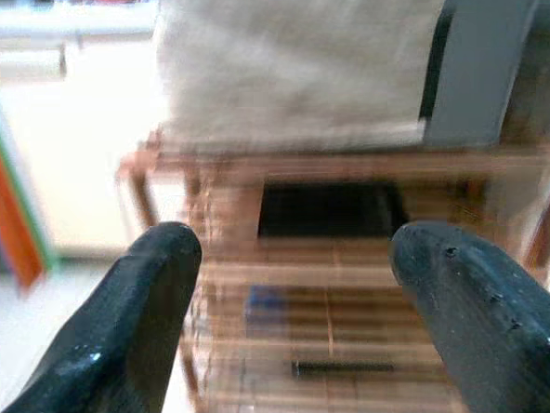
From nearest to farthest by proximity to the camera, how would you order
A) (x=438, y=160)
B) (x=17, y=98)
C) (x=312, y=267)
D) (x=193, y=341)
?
(x=438, y=160), (x=312, y=267), (x=193, y=341), (x=17, y=98)

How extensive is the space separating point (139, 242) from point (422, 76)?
41.6 centimetres

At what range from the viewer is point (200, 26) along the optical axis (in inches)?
15.84

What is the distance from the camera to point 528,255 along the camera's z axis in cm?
55.0

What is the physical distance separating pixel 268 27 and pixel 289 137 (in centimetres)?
12.2

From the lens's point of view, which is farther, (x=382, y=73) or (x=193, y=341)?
(x=193, y=341)

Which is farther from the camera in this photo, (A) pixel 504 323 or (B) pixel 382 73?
(B) pixel 382 73

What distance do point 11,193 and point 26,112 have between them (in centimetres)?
24.7

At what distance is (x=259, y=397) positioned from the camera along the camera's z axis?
82.3cm

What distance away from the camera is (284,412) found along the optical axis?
2.722ft

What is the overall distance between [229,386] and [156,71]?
0.699m

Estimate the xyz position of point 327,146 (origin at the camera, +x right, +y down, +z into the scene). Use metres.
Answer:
(0.064, -0.073, 0.457)

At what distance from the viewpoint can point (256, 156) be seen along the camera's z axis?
1.548ft

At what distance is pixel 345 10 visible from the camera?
38.4 cm

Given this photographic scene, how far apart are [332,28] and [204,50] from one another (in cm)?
14.1

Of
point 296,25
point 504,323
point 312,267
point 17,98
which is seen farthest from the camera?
point 17,98

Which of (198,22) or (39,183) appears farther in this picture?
(39,183)

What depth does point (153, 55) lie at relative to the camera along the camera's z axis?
0.433 m

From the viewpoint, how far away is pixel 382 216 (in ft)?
2.145

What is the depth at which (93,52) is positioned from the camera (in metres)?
0.891

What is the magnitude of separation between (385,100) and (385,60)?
0.044 m

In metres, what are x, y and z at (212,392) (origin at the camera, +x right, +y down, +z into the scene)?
(-0.138, 0.408, 0.813)

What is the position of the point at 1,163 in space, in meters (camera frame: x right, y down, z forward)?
(-0.758, -0.120, 1.014)
